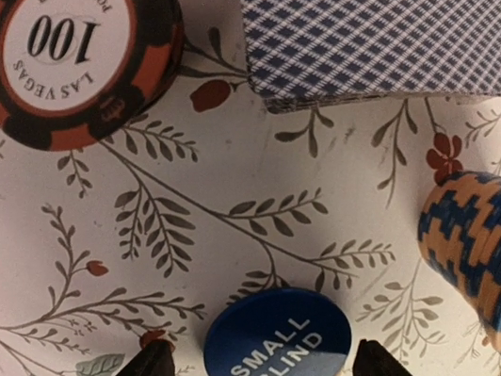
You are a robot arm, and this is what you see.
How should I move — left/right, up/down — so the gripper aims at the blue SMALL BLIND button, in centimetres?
right by 0.4 centimeters, up by 0.4 centimeters
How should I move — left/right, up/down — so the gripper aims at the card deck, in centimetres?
right by 2.5 centimeters, up by 9.4 centimeters
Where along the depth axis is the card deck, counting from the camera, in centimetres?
6.1 centimeters
